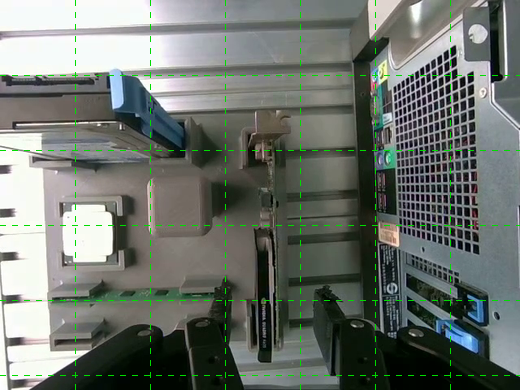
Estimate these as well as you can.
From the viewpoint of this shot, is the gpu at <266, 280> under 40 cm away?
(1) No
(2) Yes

2

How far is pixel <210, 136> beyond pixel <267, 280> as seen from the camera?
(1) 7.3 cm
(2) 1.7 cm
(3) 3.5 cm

1

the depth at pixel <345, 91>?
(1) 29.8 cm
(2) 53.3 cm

1

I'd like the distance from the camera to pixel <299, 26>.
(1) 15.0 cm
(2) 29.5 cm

2

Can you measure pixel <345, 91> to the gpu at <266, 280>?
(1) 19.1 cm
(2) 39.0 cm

1

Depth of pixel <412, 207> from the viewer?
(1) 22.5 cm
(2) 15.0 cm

1

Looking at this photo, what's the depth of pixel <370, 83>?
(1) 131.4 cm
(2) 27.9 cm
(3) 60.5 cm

2

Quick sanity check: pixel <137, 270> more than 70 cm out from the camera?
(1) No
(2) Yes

1

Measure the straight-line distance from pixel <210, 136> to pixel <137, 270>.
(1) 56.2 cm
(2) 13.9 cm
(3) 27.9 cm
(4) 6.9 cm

2

